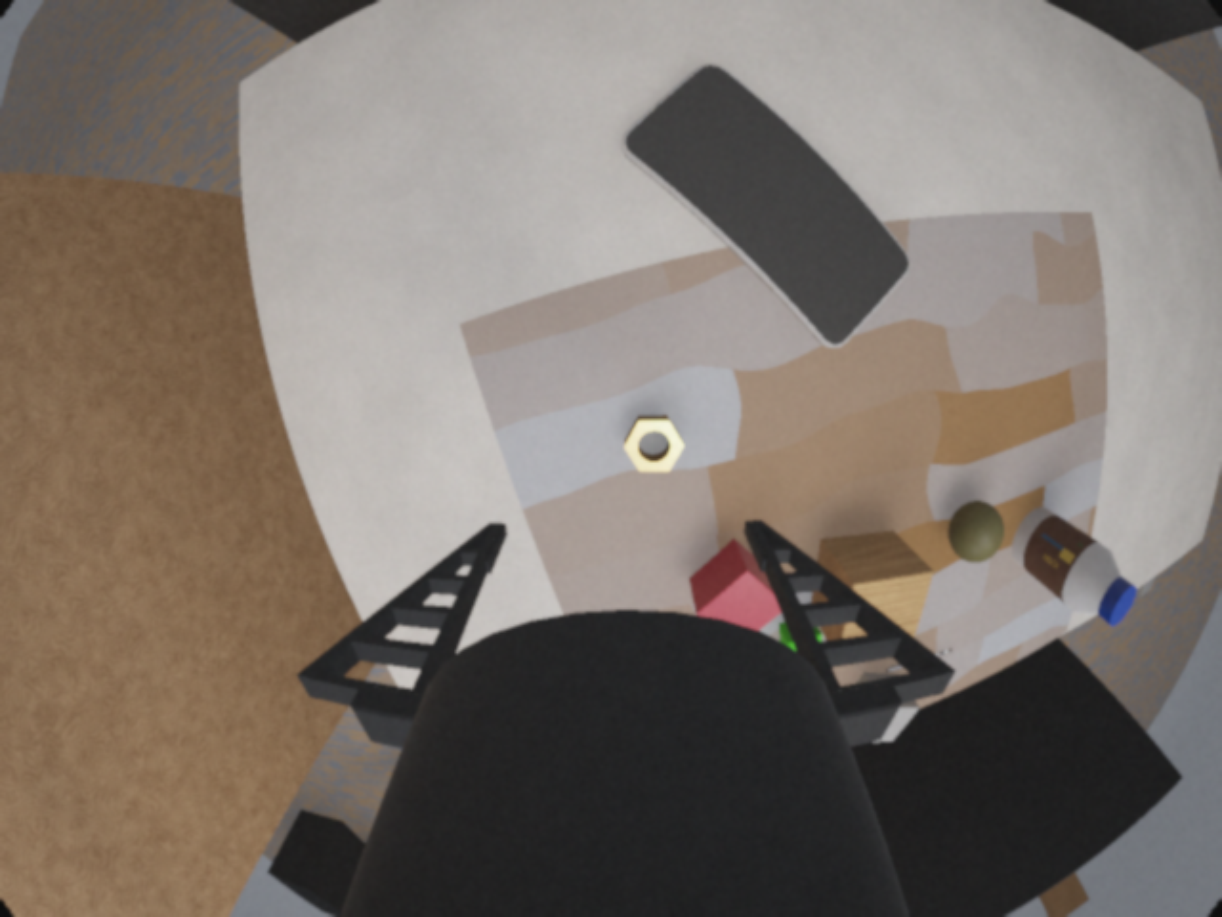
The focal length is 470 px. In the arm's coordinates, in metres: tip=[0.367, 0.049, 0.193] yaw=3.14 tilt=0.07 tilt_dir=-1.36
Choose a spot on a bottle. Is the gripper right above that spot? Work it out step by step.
Bottle: pixel (1072, 566)
Going straight down, the gripper lands at: (627, 426)
Gap right in the image ≈ 0.293 m
Gap up in the image ≈ -0.074 m
Image right, in the arm's axes = (cos(yaw), sin(yaw)) = (cos(3.14), sin(3.14)) = (-1.000, 0.002)
Image up, in the arm's axes = (-sin(yaw), cos(yaw)) = (-0.002, -1.000)
Move = gap right × image right + gap up × image up = 0.293 × (-1.000, 0.002) + (-0.074) × (-0.002, -1.000) = (-0.293, 0.075) m
Goal = tip + move = (0.367, 0.049) + (-0.293, 0.075) = (0.074, 0.124) m
Distance to move = √((-0.293)² + 0.075²) = 0.302 m
Lined up (within 0.02 m)? 0.302 ≥ 0.02, so no
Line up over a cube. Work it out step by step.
Cube: pixel (734, 589)
Going straight down, the gripper lands at: (627, 426)
Gap right in the image ≈ 0.055 m
Gap up in the image ≈ -0.077 m
Image right, in the arm's axes = (cos(yaw), sin(yaw)) = (cos(3.14), sin(3.14)) = (-1.000, 0.002)
Image up, in the arm's axes = (-sin(yaw), cos(yaw)) = (-0.002, -1.000)
Move = gap right × image right + gap up × image up = 0.055 × (-1.000, 0.002) + (-0.077) × (-0.002, -1.000) = (-0.055, 0.077) m
Goal = tip + move = (0.367, 0.049) + (-0.055, 0.077) = (0.312, 0.126) m
Distance to move = √((-0.055)² + 0.077²) = 0.095 m
Lined up to begin with (within 0.02 m)? 0.095 ≥ 0.02, so no
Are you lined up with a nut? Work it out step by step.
Nut: pixel (653, 459)
Going straight down, the gripper lands at: (627, 426)
Gap right in the image ≈ 0.013 m
Gap up in the image ≈ -0.015 m
Image right, in the arm's axes = (cos(yaw), sin(yaw)) = (cos(3.14), sin(3.14)) = (-1.000, 0.002)
Image up, in the arm's axes = (-sin(yaw), cos(yaw)) = (-0.002, -1.000)
Move = gap right × image right + gap up × image up = 0.013 × (-1.000, 0.002) + (-0.015) × (-0.002, -1.000) = (-0.013, 0.015) m
Goal = tip + move = (0.367, 0.049) + (-0.013, 0.015) = (0.354, 0.064) m
Distance to move = √((-0.013)² + 0.015²) = 0.01985 m
Lined up (within 0.02 m)? 0.01985 < 0.02, so yes
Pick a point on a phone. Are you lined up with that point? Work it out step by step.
Phone: pixel (770, 201)
Going straight down, the gripper lands at: (627, 426)
Gap right in the image ≈ 0.072 m
Gap up in the image ≈ 0.116 m
Image right, in the arm's axes = (cos(yaw), sin(yaw)) = (cos(3.14), sin(3.14)) = (-1.000, 0.002)
Image up, in the arm's axes = (-sin(yaw), cos(yaw)) = (-0.002, -1.000)
Move = gap right × image right + gap up × image up = 0.072 × (-1.000, 0.002) + 0.116 × (-0.002, -1.000) = (-0.072, -0.116) m
Goal = tip + move = (0.367, 0.049) + (-0.072, -0.116) = (0.295, -0.067) m
Distance to move = √((-0.072)² + (-0.116)²) = 0.137 m
Lined up (within 0.02 m)? 0.137 ≥ 0.02, so no
